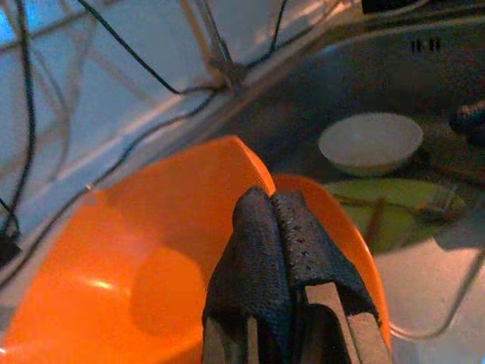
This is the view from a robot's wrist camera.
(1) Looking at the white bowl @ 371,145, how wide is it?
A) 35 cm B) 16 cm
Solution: B
